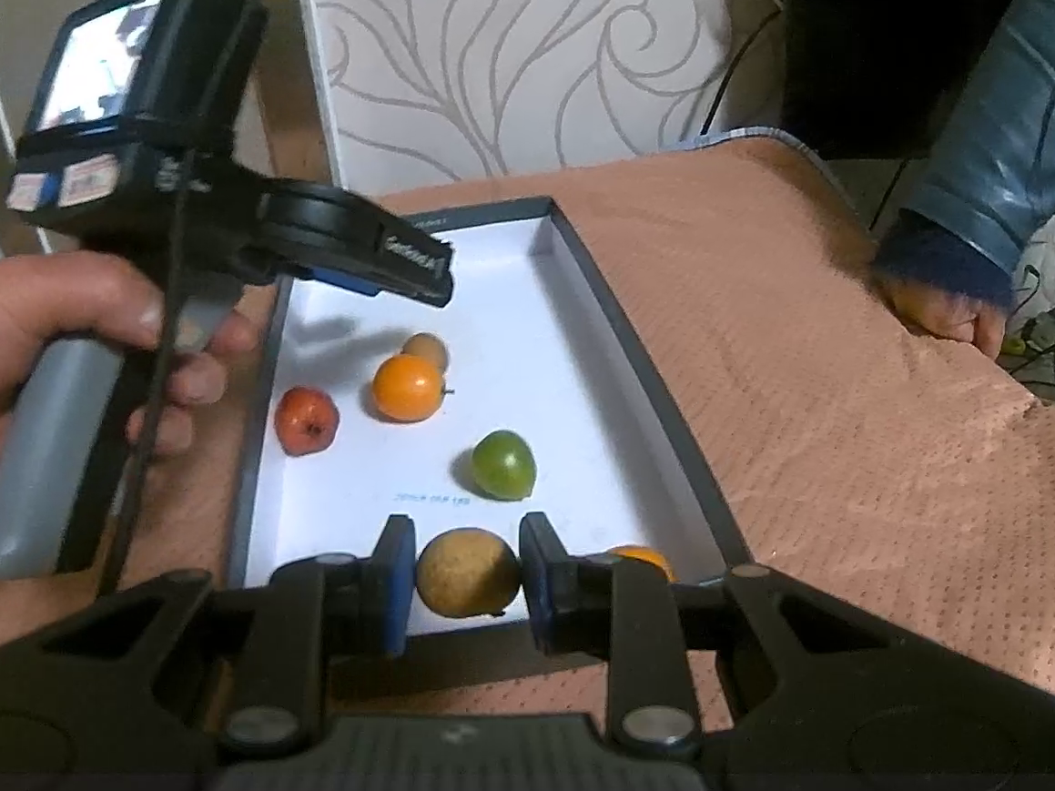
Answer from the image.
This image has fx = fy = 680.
The side of the image the red fruit @ column 305, row 420 must move toward to reach the green fruit @ column 502, row 465 is the right.
To reach the brown fruit @ column 468, row 572, the red fruit @ column 305, row 420 would have to move horizontally in the image, toward the right.
The vertical direction in the picture that takes the red fruit @ column 305, row 420 to the brown fruit @ column 468, row 572 is down.
